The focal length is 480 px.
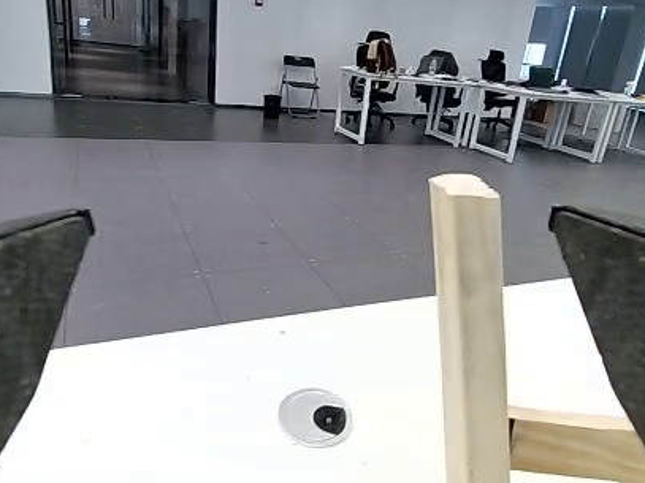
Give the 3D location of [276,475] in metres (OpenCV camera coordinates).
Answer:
(-0.030, 0.156, 0.335)

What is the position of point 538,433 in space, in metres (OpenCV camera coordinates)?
(0.079, 0.070, 0.175)

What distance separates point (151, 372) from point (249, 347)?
86 mm

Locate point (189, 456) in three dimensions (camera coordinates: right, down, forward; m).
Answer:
(-0.089, 0.145, 0.343)

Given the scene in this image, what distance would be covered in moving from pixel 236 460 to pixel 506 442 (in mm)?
227

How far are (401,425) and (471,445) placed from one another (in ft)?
0.755

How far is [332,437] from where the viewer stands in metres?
0.369

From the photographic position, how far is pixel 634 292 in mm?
69

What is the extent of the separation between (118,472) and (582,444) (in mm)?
280

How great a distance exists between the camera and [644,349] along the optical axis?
0.067m

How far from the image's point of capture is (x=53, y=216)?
0.291ft

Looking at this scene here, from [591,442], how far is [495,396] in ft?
0.170

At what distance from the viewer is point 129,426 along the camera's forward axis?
14.28 inches

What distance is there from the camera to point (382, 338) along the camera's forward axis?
497 millimetres

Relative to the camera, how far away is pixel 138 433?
1.177 ft

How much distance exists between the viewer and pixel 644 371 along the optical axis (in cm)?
6.8

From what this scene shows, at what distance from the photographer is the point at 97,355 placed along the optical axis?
43.2 centimetres
